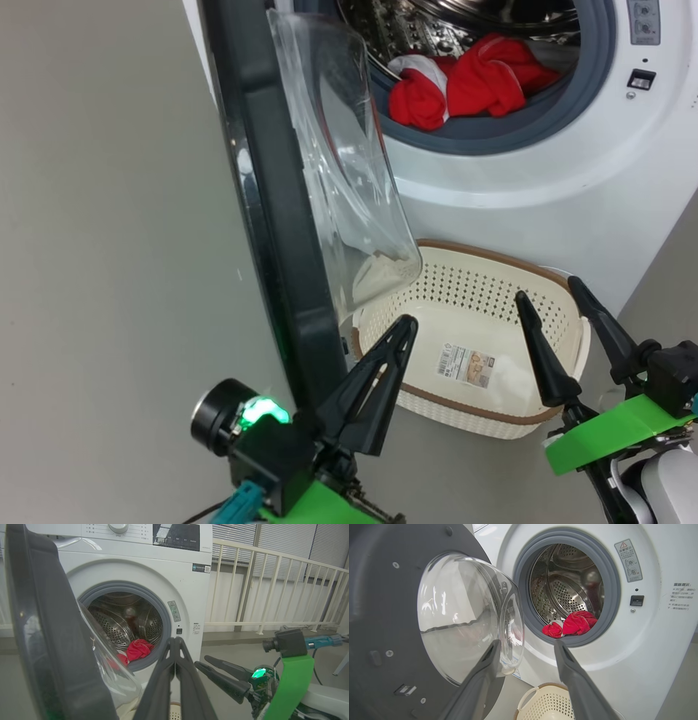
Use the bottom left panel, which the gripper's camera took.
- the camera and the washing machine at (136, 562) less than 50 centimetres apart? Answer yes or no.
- Yes
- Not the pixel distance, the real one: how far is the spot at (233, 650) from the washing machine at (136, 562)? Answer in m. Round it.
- About 1.31 metres
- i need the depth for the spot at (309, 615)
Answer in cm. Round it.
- About 164 centimetres
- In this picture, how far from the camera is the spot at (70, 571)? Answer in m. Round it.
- About 0.36 metres
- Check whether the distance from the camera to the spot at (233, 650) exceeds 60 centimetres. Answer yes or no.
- Yes
